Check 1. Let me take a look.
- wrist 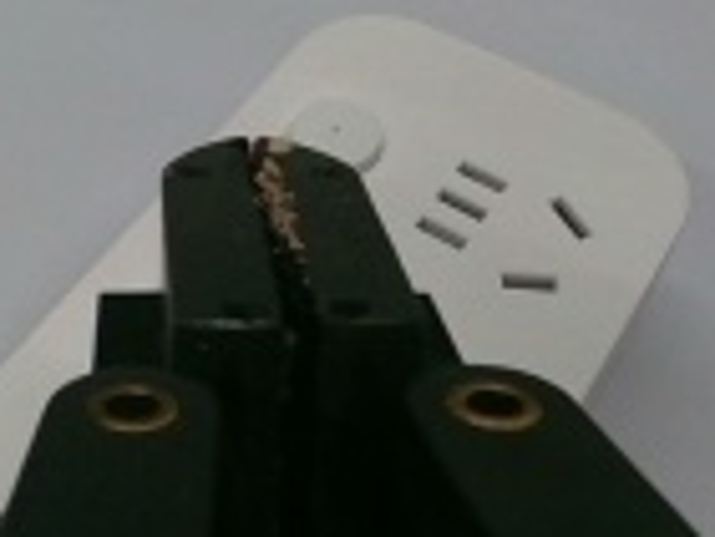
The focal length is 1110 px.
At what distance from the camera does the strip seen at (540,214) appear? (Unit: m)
Around 0.174 meters.
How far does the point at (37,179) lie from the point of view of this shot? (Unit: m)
Around 0.207 meters.
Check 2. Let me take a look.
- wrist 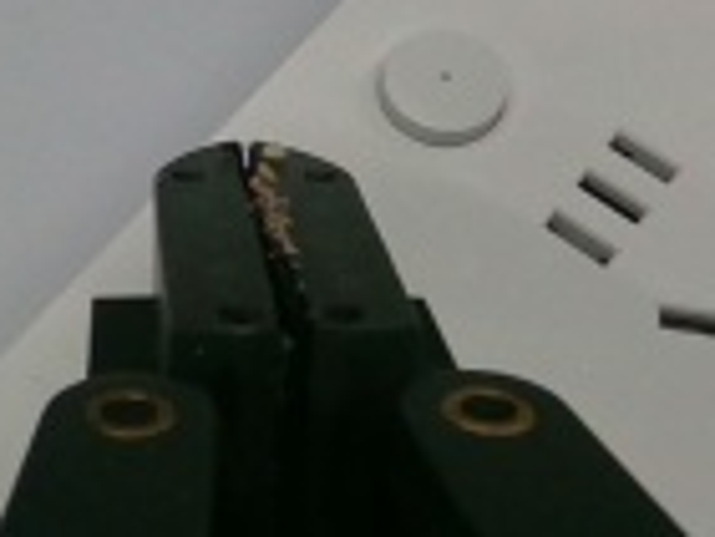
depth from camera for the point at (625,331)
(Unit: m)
Around 0.122 meters.
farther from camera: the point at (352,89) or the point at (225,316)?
The point at (352,89).
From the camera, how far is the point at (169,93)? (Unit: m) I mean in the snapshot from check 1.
Around 0.223 meters.
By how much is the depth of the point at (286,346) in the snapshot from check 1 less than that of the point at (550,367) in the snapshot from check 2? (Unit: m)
0.040 meters.
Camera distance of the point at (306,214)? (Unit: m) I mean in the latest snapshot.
Around 0.092 meters.
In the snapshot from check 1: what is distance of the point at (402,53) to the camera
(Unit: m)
Around 0.191 meters.
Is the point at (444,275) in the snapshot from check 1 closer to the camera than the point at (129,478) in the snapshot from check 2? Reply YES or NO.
NO.
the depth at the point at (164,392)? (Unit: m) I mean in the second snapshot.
Around 0.074 meters.
